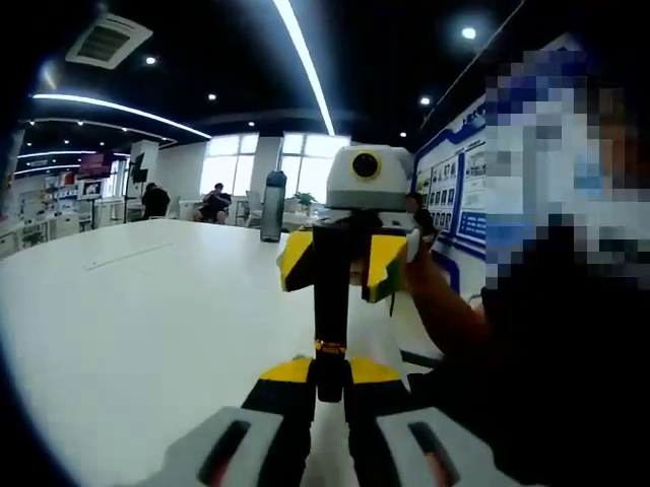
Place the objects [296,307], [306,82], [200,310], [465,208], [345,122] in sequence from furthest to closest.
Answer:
[345,122]
[306,82]
[465,208]
[296,307]
[200,310]

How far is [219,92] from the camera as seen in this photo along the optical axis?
8.642 feet

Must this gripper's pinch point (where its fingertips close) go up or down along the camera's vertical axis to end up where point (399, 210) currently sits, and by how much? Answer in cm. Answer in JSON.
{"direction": "up", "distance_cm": 9.5}

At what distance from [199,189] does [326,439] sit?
19.679 ft

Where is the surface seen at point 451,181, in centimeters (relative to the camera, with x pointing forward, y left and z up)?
(227.7, -155.9, 95.8)

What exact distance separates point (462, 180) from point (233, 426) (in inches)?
104.65

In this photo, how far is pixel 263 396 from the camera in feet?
0.224

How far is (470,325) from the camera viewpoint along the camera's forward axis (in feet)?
0.860

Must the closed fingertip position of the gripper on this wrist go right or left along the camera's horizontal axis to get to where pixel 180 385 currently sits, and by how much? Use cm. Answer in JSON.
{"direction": "left", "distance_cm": 11.8}

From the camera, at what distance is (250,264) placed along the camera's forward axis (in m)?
0.442

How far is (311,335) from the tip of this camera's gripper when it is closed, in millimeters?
118

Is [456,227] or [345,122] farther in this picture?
[345,122]

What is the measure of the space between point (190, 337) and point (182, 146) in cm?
665.2

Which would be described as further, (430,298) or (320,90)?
(320,90)

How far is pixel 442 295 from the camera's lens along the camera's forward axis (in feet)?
0.914

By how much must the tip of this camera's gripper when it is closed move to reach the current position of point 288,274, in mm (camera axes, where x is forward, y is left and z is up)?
(-23, 16, 42)

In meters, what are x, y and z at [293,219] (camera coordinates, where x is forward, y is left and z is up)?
(2.195, 0.373, 0.384)

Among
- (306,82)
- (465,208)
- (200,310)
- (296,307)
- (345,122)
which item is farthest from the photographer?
(345,122)

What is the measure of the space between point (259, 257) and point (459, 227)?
2.249 meters

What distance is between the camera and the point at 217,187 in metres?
3.823

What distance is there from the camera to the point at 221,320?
227 millimetres

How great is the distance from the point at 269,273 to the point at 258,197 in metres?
2.670

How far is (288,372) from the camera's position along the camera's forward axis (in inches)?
3.44

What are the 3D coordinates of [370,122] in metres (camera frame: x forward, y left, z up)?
(3.511, -0.805, 2.606)

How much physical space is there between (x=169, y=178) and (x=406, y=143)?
630.2 cm

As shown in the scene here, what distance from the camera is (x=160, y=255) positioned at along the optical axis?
0.397 m
